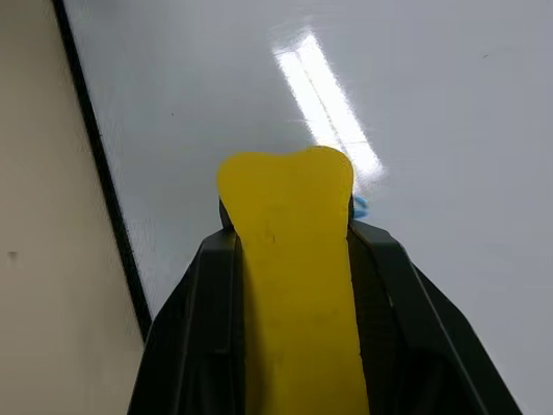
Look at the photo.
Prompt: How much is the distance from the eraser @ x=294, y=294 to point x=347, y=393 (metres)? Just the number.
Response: 0.021

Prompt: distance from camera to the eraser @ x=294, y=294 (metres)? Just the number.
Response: 0.086

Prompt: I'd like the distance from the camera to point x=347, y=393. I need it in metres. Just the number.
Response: 0.077

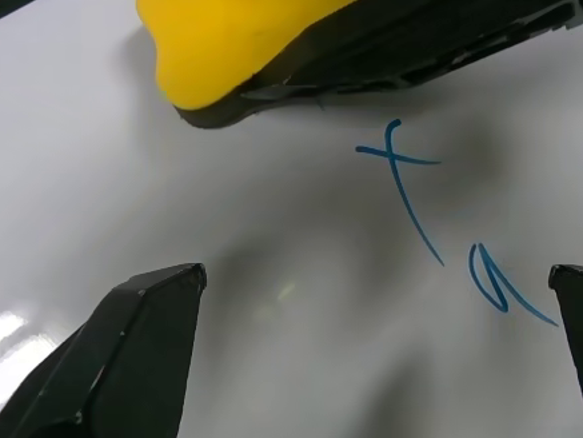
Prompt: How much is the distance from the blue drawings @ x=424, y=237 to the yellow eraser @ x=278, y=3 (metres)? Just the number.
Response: 0.077

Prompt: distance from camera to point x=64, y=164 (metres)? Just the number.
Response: 0.134

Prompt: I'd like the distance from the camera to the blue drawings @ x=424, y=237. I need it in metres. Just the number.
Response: 0.154

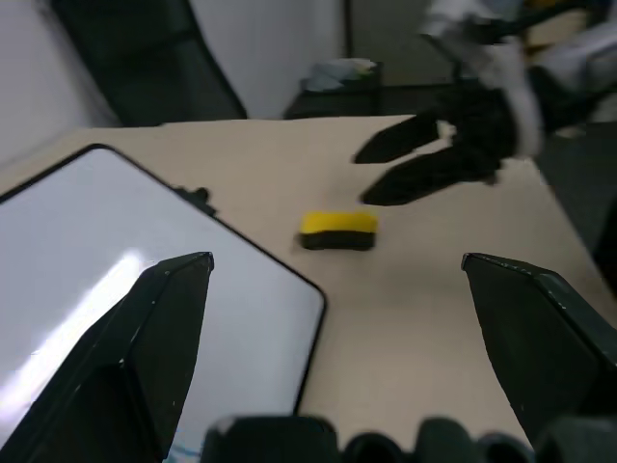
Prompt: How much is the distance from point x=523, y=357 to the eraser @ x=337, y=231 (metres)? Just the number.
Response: 0.291

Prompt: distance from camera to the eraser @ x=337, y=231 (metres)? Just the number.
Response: 0.366

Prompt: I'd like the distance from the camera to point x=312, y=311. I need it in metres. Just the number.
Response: 0.301

